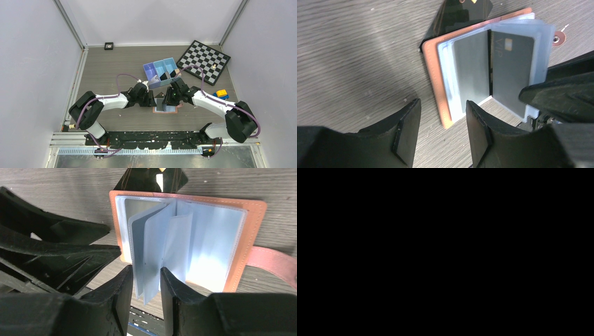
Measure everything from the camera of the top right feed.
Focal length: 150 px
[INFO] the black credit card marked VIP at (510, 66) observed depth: 15.1 centimetres
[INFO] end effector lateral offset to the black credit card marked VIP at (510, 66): Right by 6.9 centimetres
